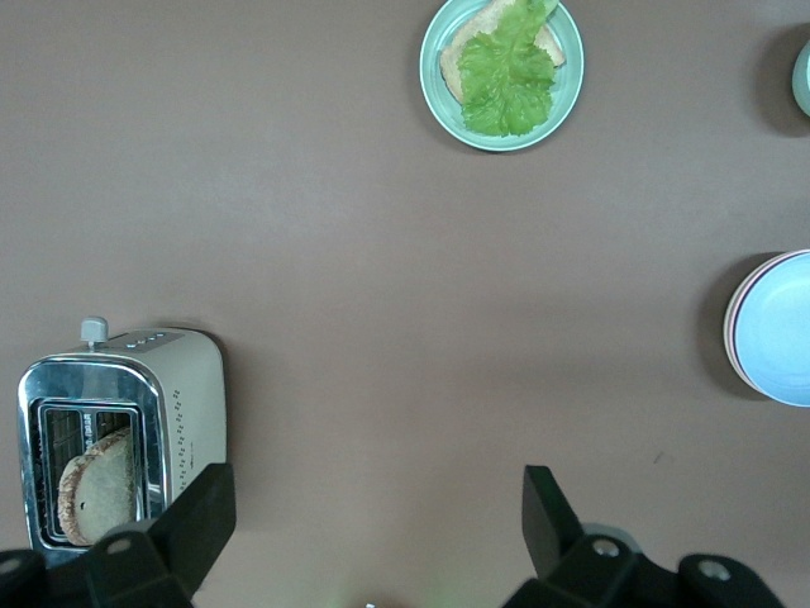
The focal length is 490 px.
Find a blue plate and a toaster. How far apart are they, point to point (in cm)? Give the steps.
Blue plate: at (772, 328), depth ~ 63.0 cm
Toaster: at (153, 380), depth ~ 49.6 cm
Difference in the image plane ~ 73.2 cm
Depth difference = 63.0 - 49.6 = 13.4 cm
Distance = sqrt(difference in the image plane**2 + depth difference**2) = sqrt(73.2**2 + 13.4**2) = 74.4 cm
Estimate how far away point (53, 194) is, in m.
0.63
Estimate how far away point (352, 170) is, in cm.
62.7
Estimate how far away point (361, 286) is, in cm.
64.7
